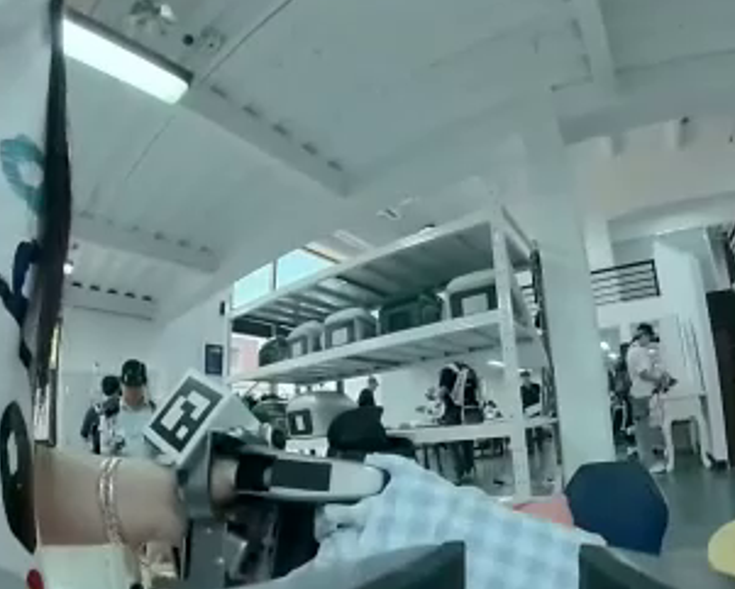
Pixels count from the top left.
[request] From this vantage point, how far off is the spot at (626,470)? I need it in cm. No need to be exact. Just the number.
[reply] 106
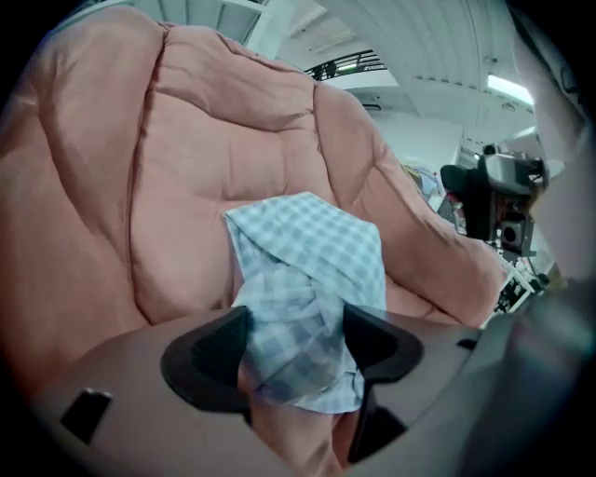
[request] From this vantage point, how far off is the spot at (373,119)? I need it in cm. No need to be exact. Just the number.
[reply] 305
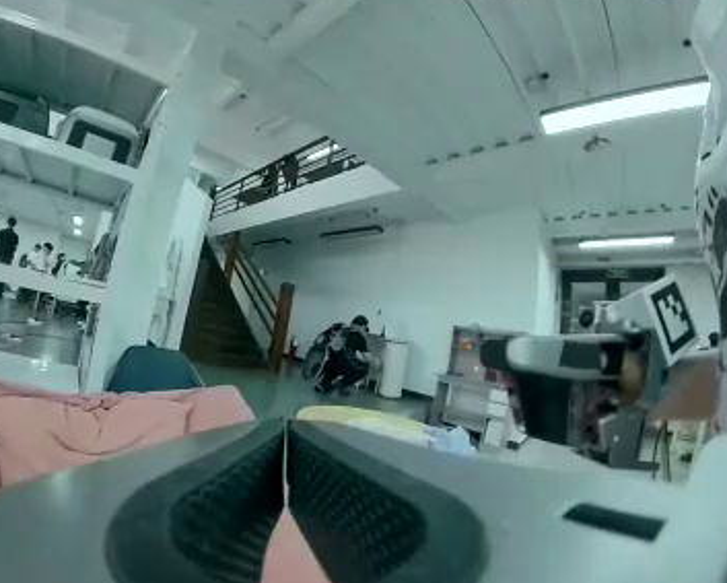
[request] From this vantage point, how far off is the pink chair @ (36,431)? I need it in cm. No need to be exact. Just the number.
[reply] 29
